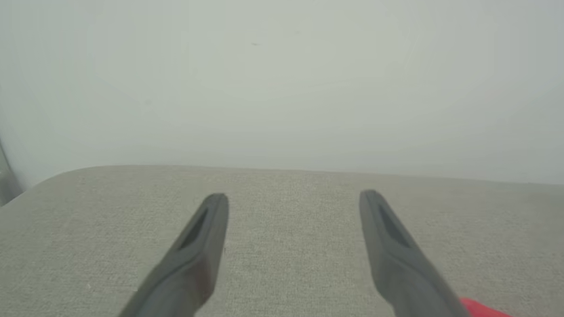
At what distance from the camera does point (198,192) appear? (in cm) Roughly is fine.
44
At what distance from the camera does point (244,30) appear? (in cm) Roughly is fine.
62
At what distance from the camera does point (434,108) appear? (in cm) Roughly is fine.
64
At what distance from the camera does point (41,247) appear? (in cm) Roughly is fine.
35
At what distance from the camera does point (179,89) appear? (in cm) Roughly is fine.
67
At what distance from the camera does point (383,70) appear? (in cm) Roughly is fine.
62
